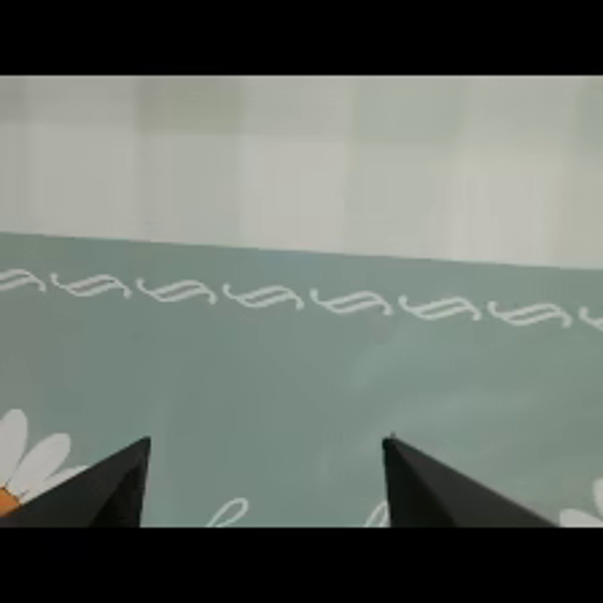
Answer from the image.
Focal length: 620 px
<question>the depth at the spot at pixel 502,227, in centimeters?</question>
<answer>Approximately 24.3 centimeters.</answer>
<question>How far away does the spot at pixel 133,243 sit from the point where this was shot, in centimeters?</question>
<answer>I'd estimate 25.5 centimeters.</answer>
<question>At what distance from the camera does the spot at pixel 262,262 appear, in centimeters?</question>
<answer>It's about 25.4 centimeters away.</answer>
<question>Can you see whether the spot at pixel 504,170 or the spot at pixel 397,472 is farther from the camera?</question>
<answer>That would be the spot at pixel 504,170.</answer>
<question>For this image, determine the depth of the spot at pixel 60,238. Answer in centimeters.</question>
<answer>The camera is 25.5 centimeters from the spot at pixel 60,238.</answer>
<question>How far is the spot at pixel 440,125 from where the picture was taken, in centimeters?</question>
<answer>About 23.0 centimeters.</answer>
